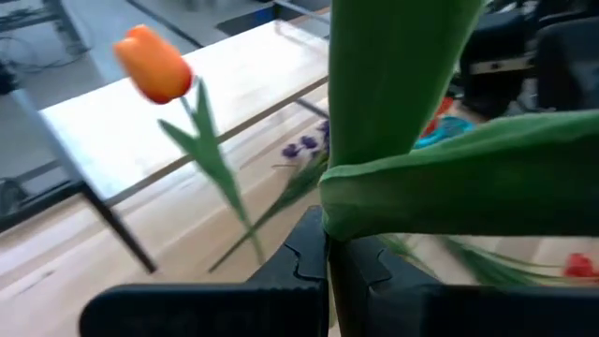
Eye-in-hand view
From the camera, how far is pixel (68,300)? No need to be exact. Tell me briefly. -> Pixel (68,300) sits about 36cm away.
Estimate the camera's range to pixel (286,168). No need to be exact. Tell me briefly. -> Close to 51cm.
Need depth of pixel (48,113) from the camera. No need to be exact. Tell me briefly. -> It's 37cm away.
